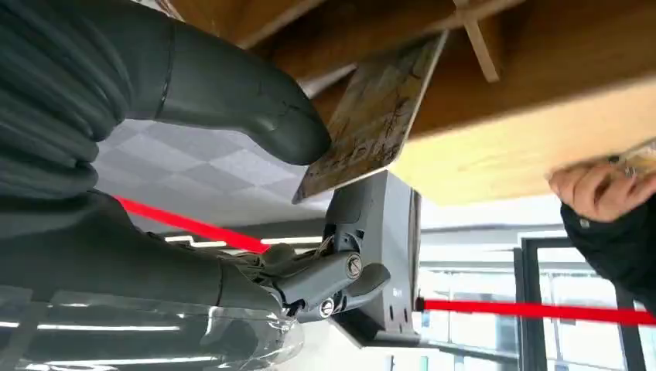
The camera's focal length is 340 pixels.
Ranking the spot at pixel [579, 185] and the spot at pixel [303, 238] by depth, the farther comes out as the spot at pixel [303, 238].
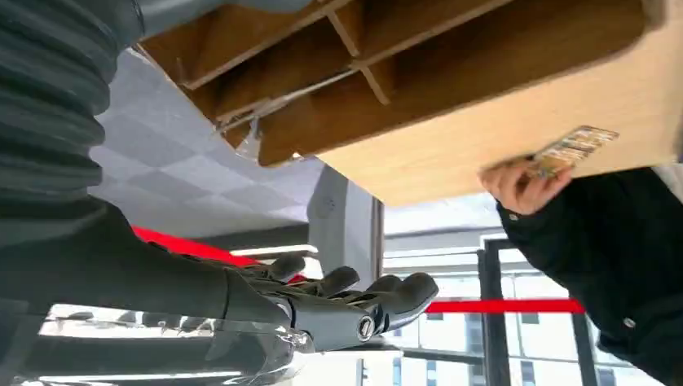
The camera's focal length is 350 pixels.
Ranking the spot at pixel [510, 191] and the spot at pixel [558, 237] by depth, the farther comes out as the spot at pixel [558, 237].
